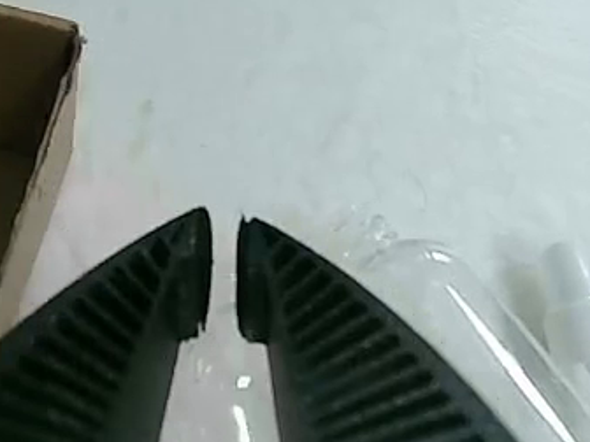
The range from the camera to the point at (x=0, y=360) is 3.8in.
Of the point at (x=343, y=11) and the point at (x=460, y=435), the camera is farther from the point at (x=343, y=11).
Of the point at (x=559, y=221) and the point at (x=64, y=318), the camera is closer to the point at (x=64, y=318).
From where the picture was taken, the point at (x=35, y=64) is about 8.0in away.
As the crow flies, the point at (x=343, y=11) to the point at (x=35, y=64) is 6.1in.
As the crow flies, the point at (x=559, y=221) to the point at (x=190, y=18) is 6.0in.
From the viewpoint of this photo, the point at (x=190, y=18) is 11.7in away.
